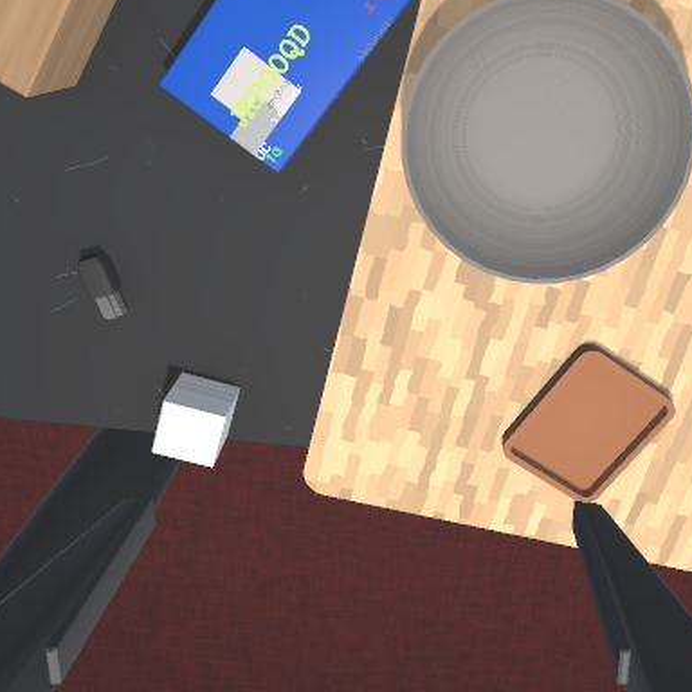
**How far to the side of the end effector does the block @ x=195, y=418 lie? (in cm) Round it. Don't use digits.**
left by thirteen centimetres

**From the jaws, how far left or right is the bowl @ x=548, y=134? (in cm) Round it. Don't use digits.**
right by eight centimetres

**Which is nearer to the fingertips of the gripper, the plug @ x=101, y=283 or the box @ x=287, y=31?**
the box

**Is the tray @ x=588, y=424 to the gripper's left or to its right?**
right

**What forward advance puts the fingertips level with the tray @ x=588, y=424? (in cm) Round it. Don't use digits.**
thirty-three centimetres

